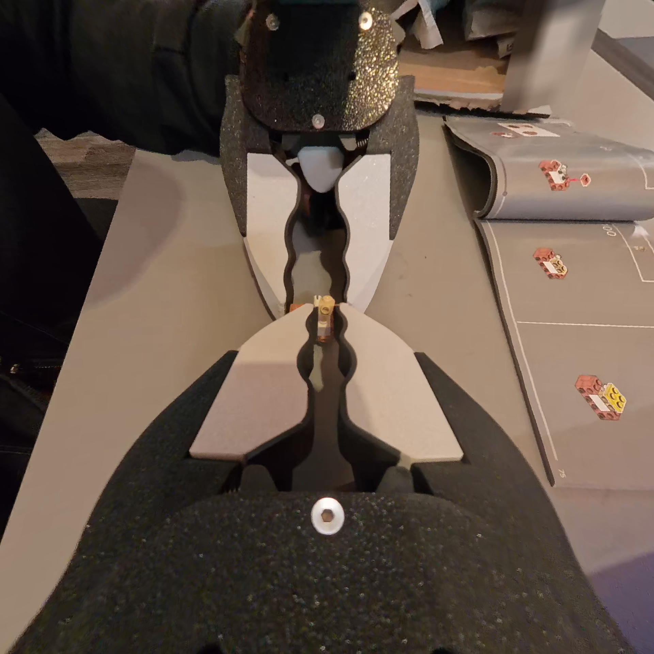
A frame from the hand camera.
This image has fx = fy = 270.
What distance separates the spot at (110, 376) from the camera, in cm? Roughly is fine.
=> Close to 17 cm.
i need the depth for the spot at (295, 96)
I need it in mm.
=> It's roughly 127 mm from the lens.
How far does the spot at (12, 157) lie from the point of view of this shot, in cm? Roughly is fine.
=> Close to 18 cm.
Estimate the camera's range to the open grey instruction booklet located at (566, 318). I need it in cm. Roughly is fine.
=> It's roughly 18 cm from the lens.
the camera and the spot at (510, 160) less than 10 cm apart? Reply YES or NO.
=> NO
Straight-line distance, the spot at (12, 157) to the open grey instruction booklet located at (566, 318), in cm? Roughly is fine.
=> Best guess: 38 cm.
